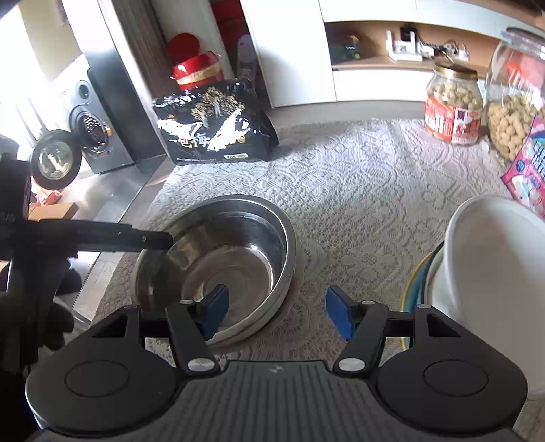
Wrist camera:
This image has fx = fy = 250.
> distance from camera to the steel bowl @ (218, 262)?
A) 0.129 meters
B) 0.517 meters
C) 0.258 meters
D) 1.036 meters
C
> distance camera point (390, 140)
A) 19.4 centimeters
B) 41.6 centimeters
B
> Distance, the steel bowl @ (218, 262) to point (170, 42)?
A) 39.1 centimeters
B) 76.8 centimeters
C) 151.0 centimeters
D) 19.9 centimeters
C
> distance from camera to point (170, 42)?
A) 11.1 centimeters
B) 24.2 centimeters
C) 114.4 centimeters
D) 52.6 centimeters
C
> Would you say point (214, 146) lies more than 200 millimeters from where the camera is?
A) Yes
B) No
A
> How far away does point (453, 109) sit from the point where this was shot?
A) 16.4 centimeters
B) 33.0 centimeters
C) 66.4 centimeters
B
